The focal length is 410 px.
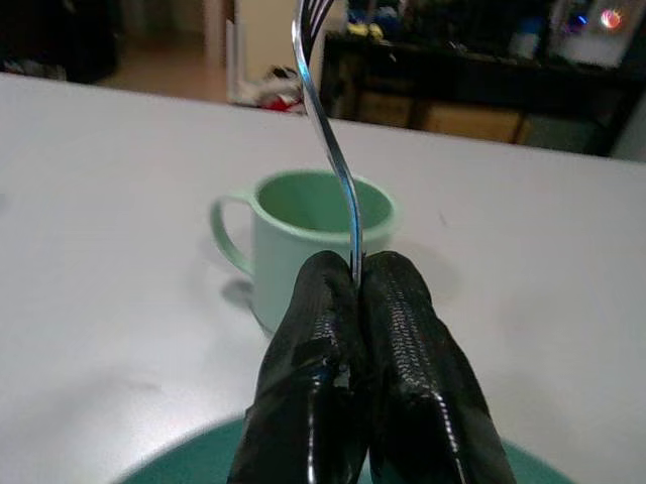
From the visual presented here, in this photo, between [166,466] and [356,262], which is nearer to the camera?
[356,262]

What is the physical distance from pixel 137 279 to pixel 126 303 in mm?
22

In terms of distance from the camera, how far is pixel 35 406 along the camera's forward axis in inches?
7.23

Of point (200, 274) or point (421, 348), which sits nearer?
point (421, 348)

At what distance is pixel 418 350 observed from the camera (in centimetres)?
6.2

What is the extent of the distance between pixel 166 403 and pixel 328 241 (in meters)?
0.108

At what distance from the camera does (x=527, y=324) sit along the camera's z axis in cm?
26.8

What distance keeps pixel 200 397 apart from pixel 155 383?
24mm

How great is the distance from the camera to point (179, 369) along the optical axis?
0.686 feet

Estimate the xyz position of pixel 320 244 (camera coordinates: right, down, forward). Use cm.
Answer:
(-0.2, 0.2, 18.9)

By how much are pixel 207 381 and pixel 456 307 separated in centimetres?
16.6

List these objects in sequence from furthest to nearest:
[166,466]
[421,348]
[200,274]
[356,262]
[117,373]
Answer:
1. [200,274]
2. [117,373]
3. [166,466]
4. [356,262]
5. [421,348]

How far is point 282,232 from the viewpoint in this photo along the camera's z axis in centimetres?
19.5

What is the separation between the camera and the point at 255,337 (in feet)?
0.774

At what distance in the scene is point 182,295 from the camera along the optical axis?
254 millimetres

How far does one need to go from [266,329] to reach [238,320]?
0.018 meters

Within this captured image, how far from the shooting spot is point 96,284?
0.833ft

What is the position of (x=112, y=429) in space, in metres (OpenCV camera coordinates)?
(-0.093, 0.083, 0.179)

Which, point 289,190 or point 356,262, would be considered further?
point 289,190

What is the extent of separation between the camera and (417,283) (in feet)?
0.257

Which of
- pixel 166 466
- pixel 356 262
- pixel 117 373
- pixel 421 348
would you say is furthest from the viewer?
pixel 117 373

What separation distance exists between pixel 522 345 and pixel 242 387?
168mm

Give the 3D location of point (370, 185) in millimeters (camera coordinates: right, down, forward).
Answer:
(28, -33, 244)
